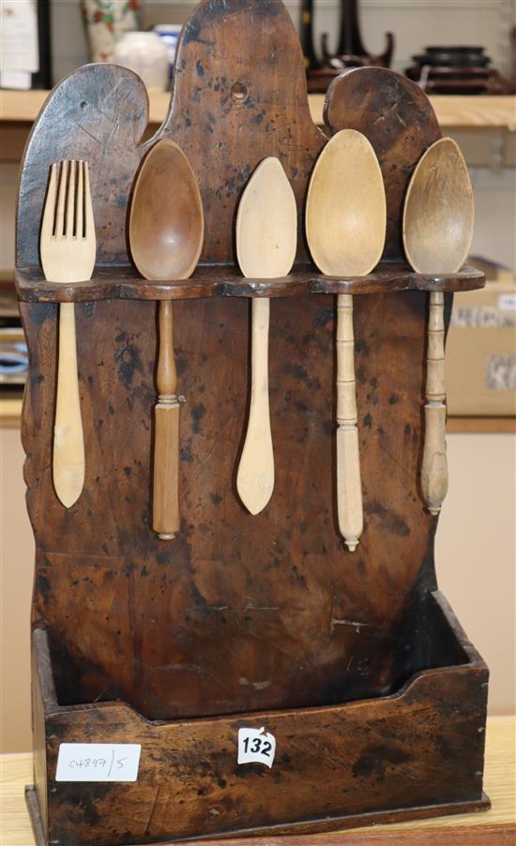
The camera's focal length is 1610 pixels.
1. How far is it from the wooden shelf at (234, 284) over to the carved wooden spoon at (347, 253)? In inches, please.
3.6 inches
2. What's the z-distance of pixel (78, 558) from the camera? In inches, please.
45.0 inches
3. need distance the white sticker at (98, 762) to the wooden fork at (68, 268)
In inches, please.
12.7 inches
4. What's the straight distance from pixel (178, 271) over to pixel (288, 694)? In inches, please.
13.5 inches
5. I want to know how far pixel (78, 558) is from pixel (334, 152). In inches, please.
13.3 inches
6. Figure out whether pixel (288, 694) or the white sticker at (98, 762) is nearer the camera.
The white sticker at (98, 762)
